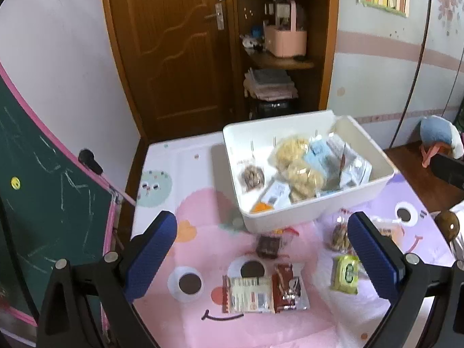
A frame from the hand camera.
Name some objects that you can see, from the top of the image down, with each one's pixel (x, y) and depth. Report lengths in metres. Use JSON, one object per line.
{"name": "pink basket", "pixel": [285, 43], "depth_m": 0.948}
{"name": "white plastic bin", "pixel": [260, 137], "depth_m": 0.514}
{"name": "clear plastic food bag", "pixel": [291, 149], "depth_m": 0.479}
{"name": "clear plastic food bag", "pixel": [251, 176], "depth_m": 0.438}
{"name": "clear plastic food bag", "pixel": [308, 181], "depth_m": 0.398}
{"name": "clear plastic food bag", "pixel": [269, 244], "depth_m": 0.335}
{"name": "green snack packet", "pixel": [345, 273], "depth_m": 0.287}
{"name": "red snack packet", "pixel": [287, 286], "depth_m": 0.278}

